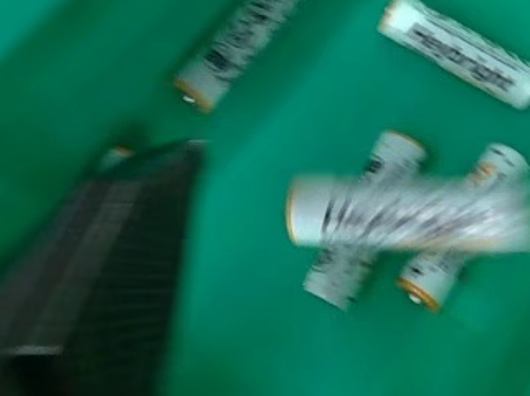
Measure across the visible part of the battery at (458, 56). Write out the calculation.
Physical size ~ 1.4 cm
Edges: (450, 72), (472, 32)
Size in the image = sqrt((472 - 450)**2 + (72 - 32)**2) = 46 px
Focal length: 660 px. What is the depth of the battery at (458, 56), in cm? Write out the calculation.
Distance = focal length * physical size / size in the image = 660 * 1.4 / 46 = 20.1 cm
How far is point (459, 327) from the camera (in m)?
0.182
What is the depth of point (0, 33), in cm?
10.8
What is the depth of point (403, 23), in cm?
19.8
